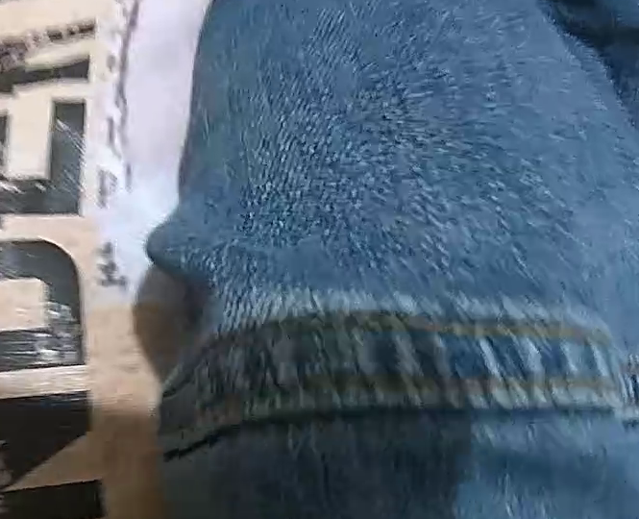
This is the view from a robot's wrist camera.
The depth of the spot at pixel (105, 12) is 141 mm.
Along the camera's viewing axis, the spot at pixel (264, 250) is 88 mm out.
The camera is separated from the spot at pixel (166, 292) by 124 mm.
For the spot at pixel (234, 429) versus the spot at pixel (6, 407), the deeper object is the spot at pixel (6, 407).
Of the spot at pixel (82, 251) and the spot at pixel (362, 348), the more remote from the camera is the spot at pixel (82, 251).
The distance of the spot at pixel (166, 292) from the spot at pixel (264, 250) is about 44 mm.
